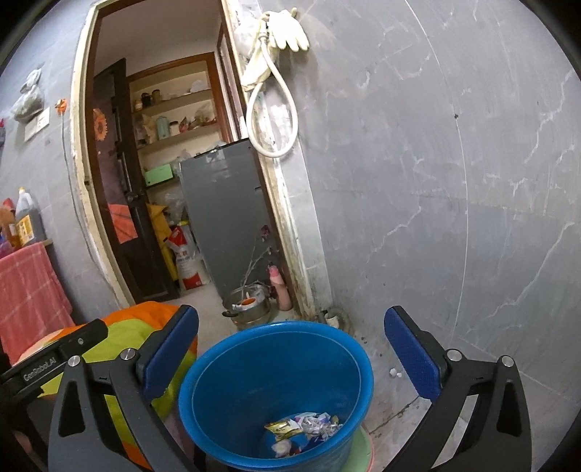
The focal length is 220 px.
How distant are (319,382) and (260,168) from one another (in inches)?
28.89

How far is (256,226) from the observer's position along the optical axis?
46.22 inches

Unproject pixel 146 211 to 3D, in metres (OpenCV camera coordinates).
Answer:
(-0.996, -0.211, 1.325)

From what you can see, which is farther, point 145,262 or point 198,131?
point 198,131

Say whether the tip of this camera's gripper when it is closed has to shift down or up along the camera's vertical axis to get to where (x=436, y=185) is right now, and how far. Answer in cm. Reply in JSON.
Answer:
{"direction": "up", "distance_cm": 13.9}

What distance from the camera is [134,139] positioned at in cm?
127.5

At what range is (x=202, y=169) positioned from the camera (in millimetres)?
1014

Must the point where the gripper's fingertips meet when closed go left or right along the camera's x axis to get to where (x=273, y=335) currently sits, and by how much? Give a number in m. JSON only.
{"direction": "left", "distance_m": 0.026}

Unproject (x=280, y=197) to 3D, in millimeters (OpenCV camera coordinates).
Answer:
(-27, -161, 809)

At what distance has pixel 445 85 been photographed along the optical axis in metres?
0.224

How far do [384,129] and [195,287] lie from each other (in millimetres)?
1621

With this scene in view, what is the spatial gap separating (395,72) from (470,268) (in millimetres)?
393

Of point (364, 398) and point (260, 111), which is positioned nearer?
point (364, 398)

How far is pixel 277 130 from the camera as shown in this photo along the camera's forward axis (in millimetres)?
741

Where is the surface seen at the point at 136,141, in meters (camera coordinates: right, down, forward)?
(-1.354, -0.892, 1.505)

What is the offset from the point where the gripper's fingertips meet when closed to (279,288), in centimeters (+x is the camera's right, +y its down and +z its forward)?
(-4.6, 19.1, 92.9)

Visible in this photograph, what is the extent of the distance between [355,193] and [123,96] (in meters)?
1.819

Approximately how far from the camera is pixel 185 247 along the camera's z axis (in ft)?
5.045

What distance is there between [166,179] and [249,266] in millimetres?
1109

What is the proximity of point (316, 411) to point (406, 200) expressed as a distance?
51.1 centimetres

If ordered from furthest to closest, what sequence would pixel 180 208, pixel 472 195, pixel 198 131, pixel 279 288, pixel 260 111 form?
pixel 198 131 > pixel 180 208 > pixel 279 288 > pixel 260 111 > pixel 472 195

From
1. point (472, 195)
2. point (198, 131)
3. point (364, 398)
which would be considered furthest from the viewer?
point (198, 131)

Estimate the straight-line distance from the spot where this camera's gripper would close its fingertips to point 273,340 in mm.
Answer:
278

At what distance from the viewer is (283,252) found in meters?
0.906

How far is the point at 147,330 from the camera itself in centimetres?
27.2

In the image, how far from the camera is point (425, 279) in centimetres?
42.5

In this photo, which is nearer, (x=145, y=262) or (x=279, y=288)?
(x=279, y=288)
